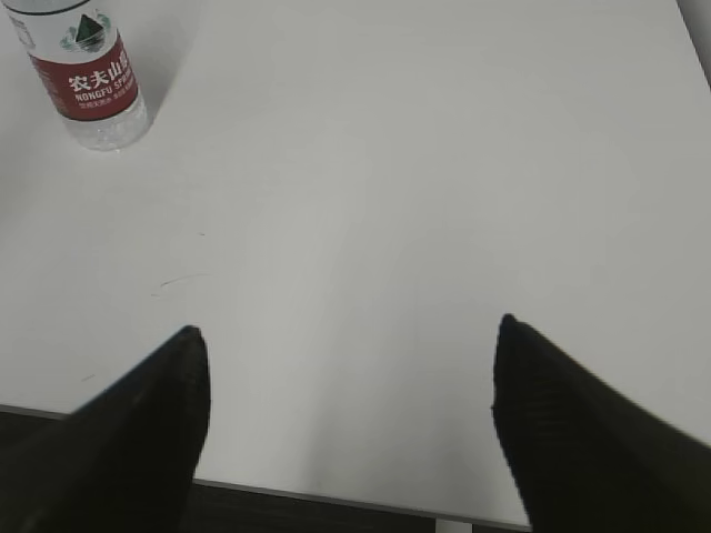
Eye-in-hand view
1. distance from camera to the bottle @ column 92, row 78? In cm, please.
38.7 cm
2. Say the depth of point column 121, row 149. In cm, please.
44.5 cm
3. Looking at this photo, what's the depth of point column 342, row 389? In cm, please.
34.1 cm
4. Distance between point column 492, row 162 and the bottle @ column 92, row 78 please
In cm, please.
31.2 cm
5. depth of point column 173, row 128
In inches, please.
18.2 in
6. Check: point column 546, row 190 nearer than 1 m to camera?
Yes
